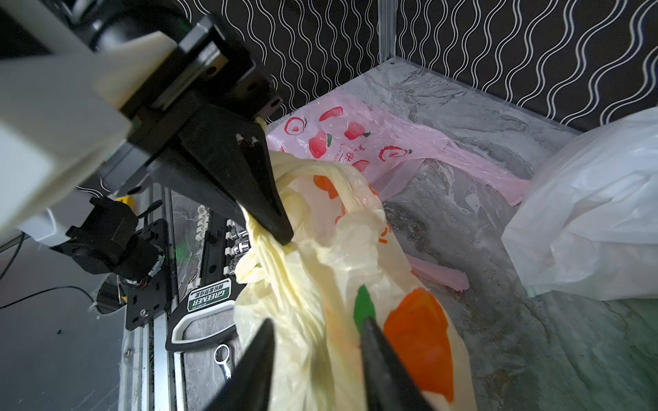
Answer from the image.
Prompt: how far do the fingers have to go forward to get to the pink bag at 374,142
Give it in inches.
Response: 16.1

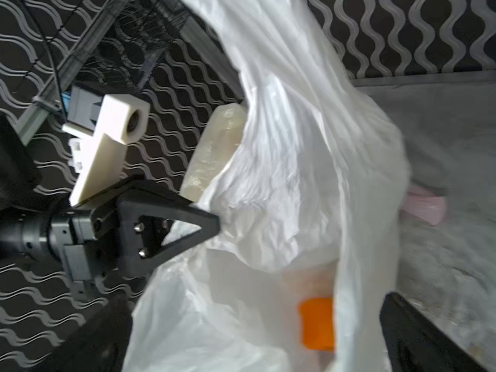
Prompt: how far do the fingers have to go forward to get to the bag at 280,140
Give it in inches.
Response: 4.6

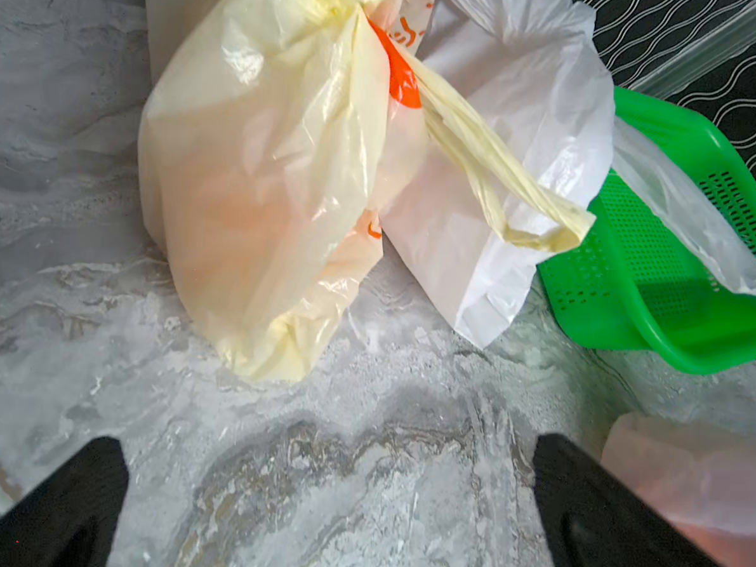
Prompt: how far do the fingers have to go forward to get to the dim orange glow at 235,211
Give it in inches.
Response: 4.0

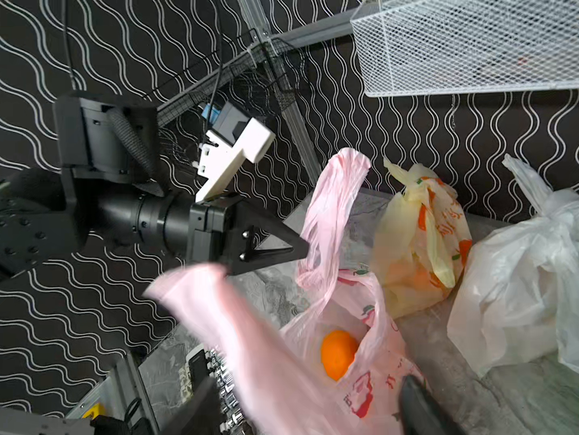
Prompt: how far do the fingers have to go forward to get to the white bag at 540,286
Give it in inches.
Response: 8.3

